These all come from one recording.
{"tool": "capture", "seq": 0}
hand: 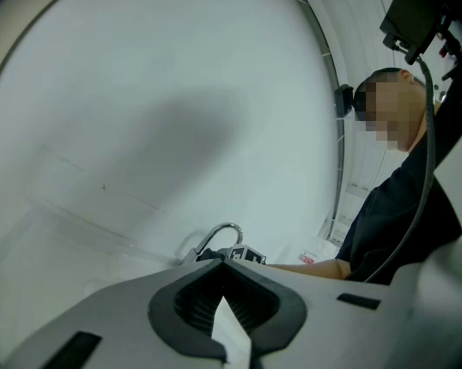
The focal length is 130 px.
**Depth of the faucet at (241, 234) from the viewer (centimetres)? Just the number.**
46.3

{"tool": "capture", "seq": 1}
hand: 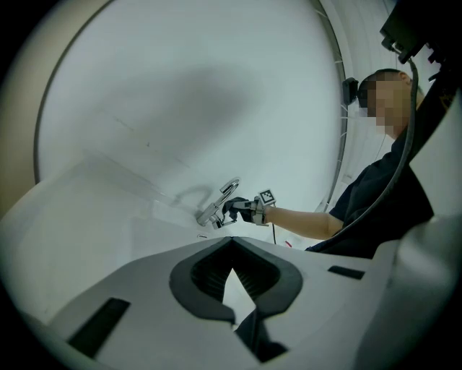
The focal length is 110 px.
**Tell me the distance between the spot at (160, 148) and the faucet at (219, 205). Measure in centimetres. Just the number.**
30.9

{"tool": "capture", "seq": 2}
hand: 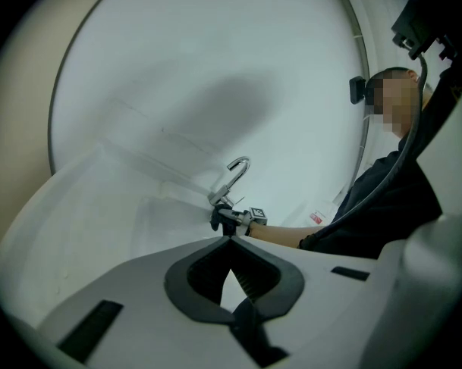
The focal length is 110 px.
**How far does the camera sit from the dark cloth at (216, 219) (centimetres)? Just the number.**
45.2

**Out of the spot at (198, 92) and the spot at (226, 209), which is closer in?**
spot at (198, 92)

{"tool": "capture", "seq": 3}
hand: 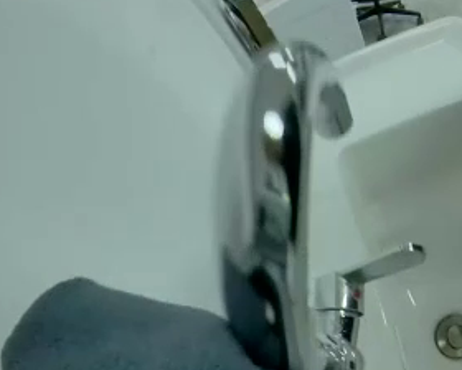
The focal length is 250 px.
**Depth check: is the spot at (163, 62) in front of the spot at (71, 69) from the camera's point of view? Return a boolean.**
False

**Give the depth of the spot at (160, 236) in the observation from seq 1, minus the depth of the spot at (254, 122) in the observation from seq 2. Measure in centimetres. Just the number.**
-13.2

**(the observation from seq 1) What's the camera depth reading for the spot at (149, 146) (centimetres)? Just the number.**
28.8

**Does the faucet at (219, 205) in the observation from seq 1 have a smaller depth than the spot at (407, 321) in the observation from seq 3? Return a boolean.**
False

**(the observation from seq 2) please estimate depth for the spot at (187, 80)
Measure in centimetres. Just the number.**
26.4

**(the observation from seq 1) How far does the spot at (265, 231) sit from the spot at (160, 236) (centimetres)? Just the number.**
94.9

